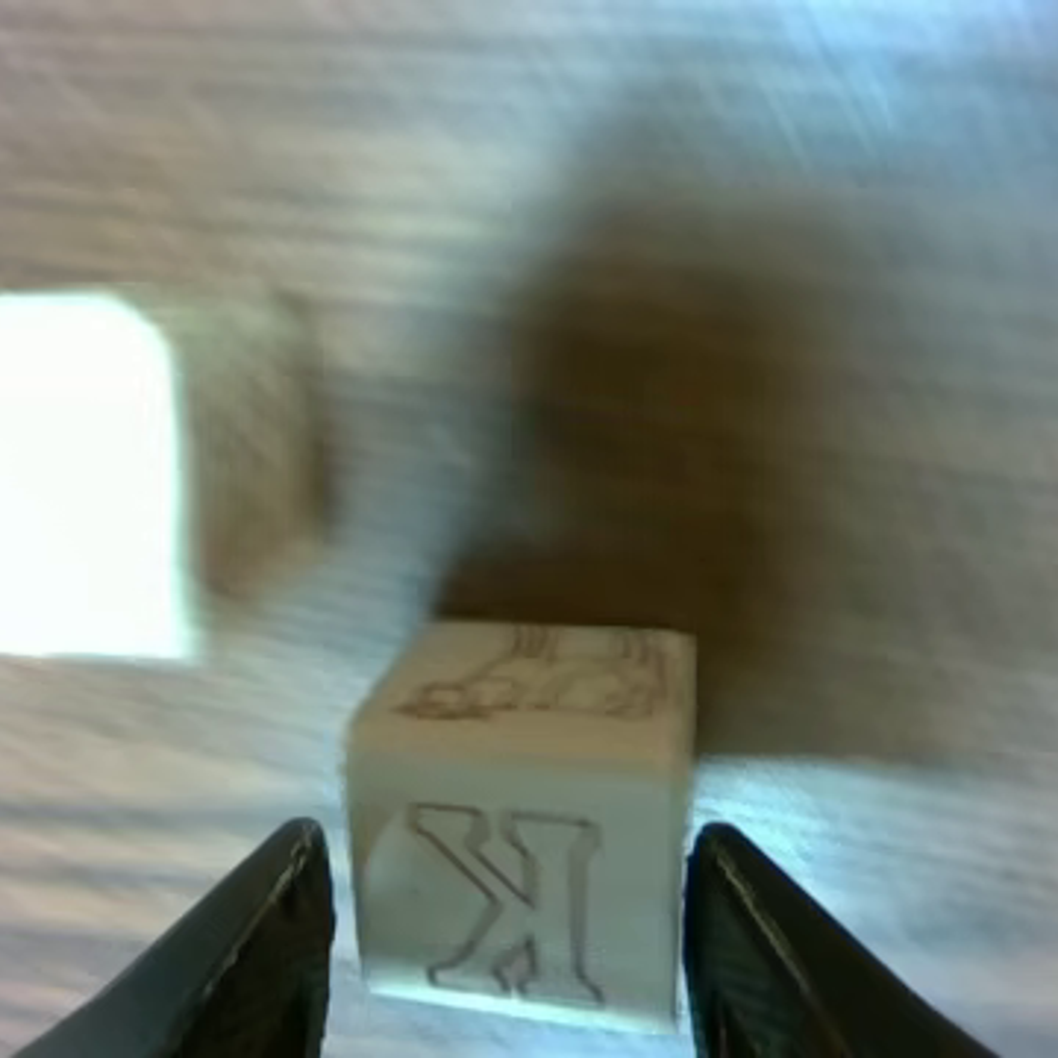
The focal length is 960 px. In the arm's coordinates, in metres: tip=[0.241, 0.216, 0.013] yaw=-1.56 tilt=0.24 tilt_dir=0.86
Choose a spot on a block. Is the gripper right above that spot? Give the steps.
Block: pixel (521, 733)
Where the gripper would land: (501, 874)
Error right in the image ≈ 0.003 m
Error up in the image ≈ 0.019 m
Image right, in the arm's axes = (cos(yaw), sin(yaw)) = (cos(-1.56), sin(-1.56)) = (0.011, -1.000)
Image up, in the arm's axes = (-sin(yaw), cos(yaw)) = (1.000, 0.011)
Move = error right × image right + error up × image up = 0.003 × (0.011, -1.000) + 0.019 × (1.000, 0.011) = (0.019, -0.003) m
Target = tip + move = (0.241, 0.216) + (0.019, -0.003) = (0.260, 0.213) m
Distance to move = √(0.019² + (-0.003)²) = 0.019 m
Lined up (within 0.02 m)? 0.019 < 0.02, so yes
